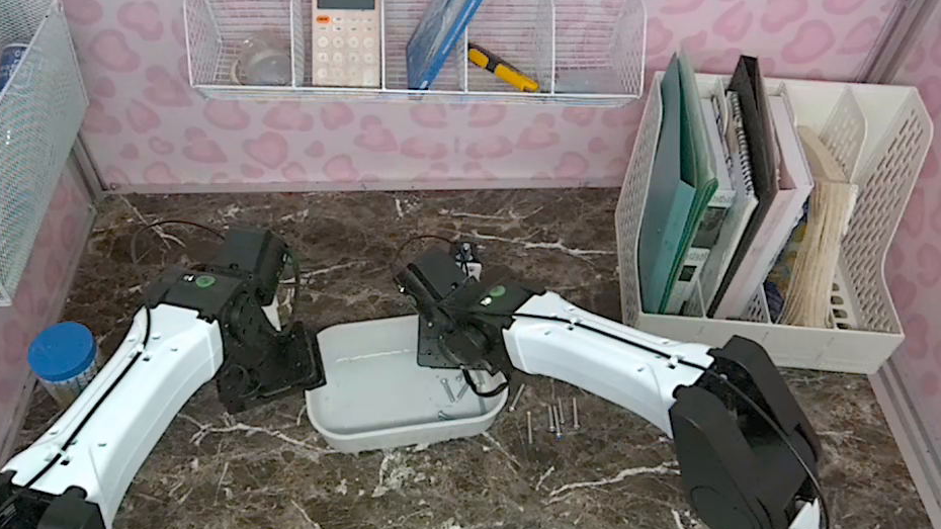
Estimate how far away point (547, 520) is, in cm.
88.5
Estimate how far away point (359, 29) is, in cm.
96.9
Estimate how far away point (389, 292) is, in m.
1.10
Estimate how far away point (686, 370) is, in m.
0.56
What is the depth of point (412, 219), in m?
1.19
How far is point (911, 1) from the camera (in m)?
0.99
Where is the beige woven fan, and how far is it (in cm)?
(821, 252), 92.7 cm
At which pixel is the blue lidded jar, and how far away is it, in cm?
(55, 348), 80.7 cm
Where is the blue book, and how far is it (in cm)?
(442, 37), 91.2 cm
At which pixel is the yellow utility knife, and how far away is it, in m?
(483, 57), 1.001 m
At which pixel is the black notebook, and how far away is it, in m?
(747, 85), 0.908 m
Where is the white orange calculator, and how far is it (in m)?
(345, 21), 0.967 m
